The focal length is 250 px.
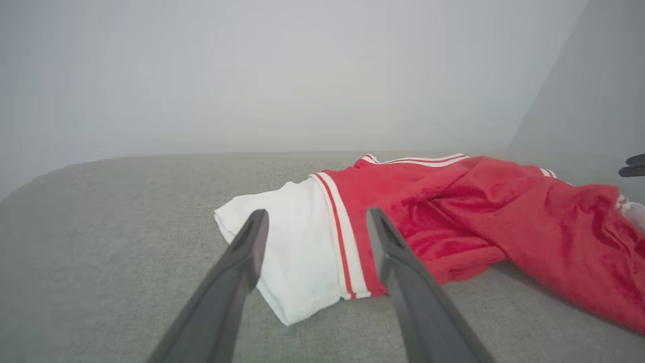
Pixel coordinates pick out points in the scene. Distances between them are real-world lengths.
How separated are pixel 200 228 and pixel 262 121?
0.318 metres

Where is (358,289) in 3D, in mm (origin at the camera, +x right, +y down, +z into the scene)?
(28, 85, 181)

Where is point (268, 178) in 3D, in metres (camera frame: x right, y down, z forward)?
(-0.061, 0.006, 0.292)

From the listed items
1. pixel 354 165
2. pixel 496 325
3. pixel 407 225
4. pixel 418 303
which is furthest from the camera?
pixel 354 165

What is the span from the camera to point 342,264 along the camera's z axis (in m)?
0.195

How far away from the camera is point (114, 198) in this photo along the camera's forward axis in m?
0.262

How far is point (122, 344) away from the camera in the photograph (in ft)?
0.496

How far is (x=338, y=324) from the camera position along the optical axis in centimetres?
16.5

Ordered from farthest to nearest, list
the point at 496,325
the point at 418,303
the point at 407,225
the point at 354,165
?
the point at 354,165, the point at 407,225, the point at 496,325, the point at 418,303

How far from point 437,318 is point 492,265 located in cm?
19.1

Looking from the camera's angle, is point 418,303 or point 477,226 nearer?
point 418,303

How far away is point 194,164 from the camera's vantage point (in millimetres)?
317

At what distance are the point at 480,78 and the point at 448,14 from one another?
0.167 metres

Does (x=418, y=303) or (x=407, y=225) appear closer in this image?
(x=418, y=303)

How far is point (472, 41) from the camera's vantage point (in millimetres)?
484

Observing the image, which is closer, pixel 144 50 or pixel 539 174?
pixel 539 174

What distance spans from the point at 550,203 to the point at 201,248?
309 millimetres

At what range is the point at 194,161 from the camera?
12.83 inches

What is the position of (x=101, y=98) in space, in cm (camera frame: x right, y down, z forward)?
(-38.8, -13.4, 42.8)

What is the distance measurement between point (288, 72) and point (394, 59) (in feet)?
0.676

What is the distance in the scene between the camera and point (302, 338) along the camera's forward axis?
0.158m

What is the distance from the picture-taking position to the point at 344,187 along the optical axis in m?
0.273

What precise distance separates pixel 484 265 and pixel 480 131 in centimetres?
53.2
